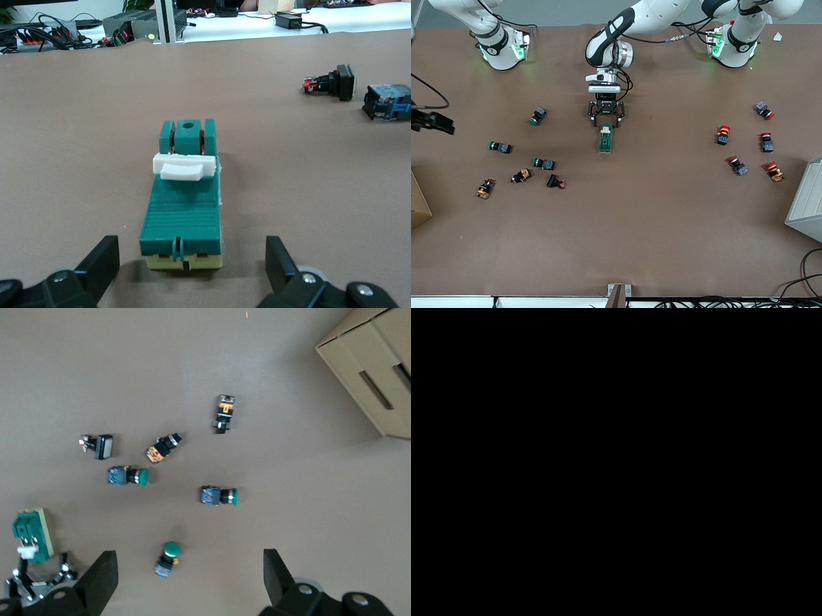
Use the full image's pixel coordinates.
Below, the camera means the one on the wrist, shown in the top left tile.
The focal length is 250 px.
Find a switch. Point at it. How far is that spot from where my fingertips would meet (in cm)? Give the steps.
Where the fingertips would meet: at (191, 251), depth ≈ 16.4 cm
Switch: at (185, 199), depth ≈ 15.0 cm
Ahead = object depth - fingertip depth = 15.0 - 16.4 = -1.4 cm
Right of the fingertips ≈ -0.3 cm
Down from the fingertips ≈ -3.7 cm
Straight-line distance = √(ahead² + right² + down²) = √((-1.4)² + (-0.3)² + (-3.7)²) = 4.0 cm
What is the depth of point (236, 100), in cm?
34.0
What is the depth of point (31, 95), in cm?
39.3
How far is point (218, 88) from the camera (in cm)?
37.8
